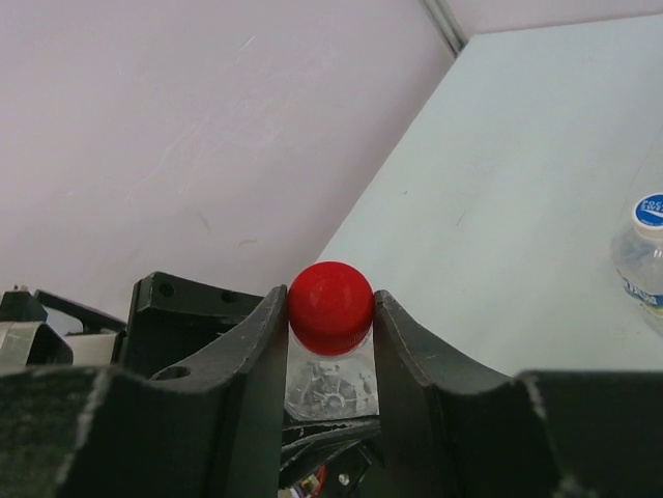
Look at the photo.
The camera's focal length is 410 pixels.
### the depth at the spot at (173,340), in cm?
20.6cm

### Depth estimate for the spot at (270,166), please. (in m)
0.754m

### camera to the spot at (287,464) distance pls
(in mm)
199mm

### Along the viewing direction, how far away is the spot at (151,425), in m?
0.045m

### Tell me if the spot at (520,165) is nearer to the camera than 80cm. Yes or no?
yes

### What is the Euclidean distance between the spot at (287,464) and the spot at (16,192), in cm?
59.5cm

